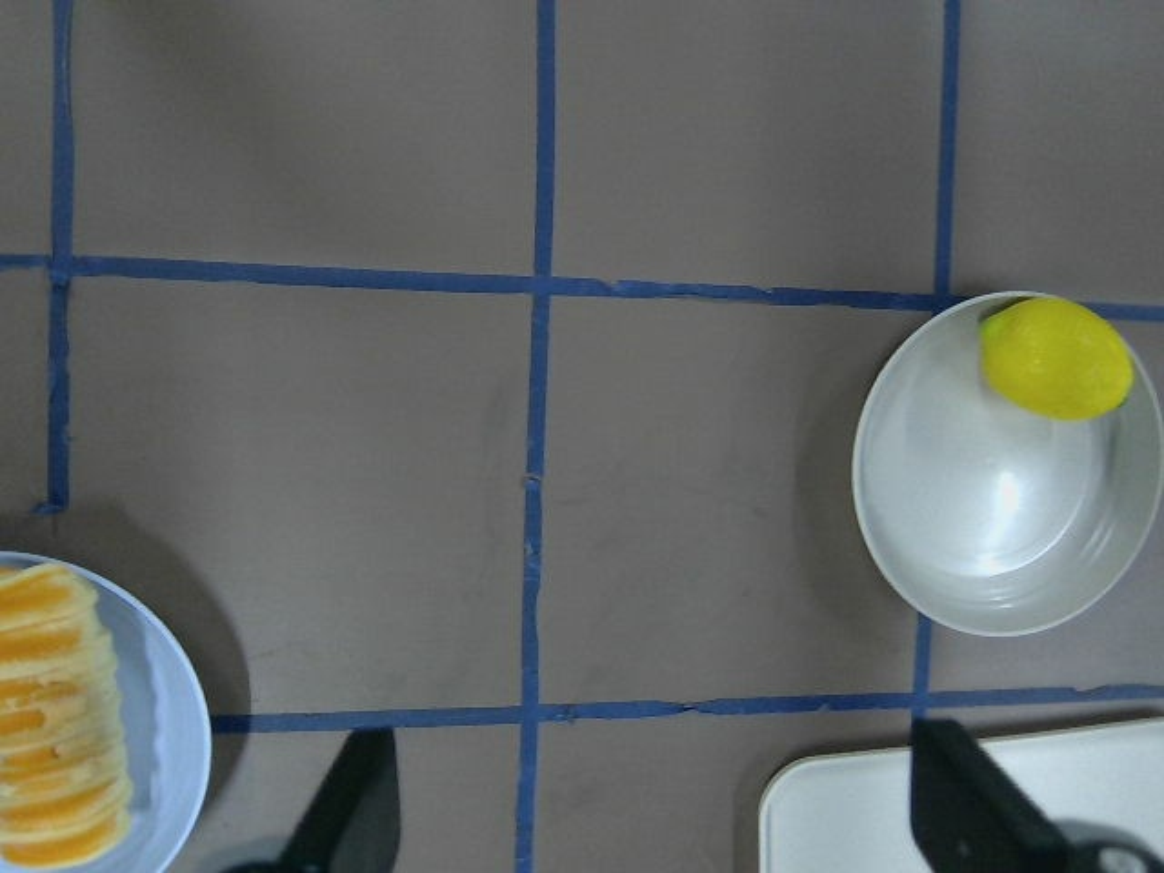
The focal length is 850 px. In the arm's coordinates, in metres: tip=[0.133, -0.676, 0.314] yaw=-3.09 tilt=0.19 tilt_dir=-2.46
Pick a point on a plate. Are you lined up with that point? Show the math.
Plate: pixel (164, 701)
Spot straight below the gripper: (522, 543)
Error right in the picture ≈ -0.188 m
Error up in the picture ≈ -0.075 m
Picture right, in the arm's axes = (cos(yaw), sin(yaw)) = (cos(-3.09), sin(-3.09)) = (-0.999, -0.052)
Picture up, in the arm's axes = (-sin(yaw), cos(yaw)) = (0.052, -0.999)
Move = error right × picture right + error up × picture up = -0.188 × (-0.999, -0.052) + (-0.075) × (0.052, -0.999) = (0.184, 0.085) m
Target = tip + move = (0.133, -0.676) + (0.184, 0.085) = (0.317, -0.591) m
Distance to move = √(0.184² + 0.085²) = 0.203 m
Lined up (within 0.02 m)? 0.203 ≥ 0.02, so no
